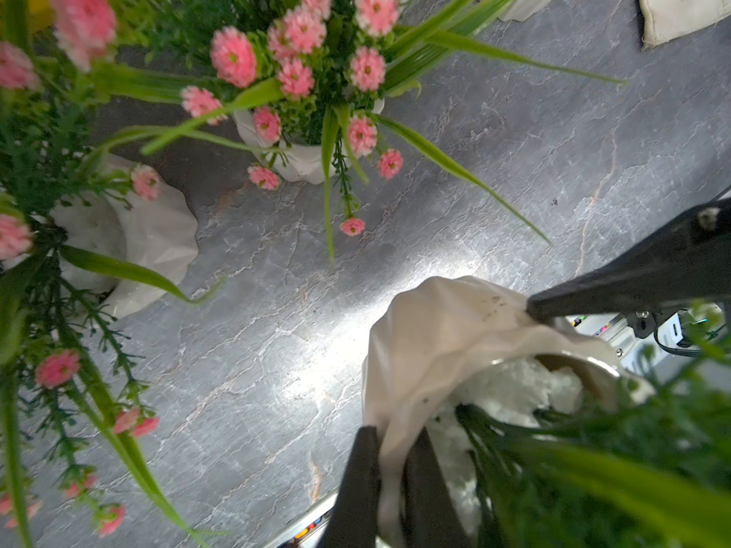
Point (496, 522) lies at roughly 7.5 cm from the camera.
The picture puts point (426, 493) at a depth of 6.6 cm.
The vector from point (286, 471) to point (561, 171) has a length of 36.4 cm.
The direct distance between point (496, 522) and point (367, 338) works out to 19.8 cm.
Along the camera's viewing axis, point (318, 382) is 26.7 cm out.
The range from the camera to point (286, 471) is 27.3 cm.
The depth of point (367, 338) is 27.1 cm.
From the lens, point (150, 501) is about 25.2 cm away.
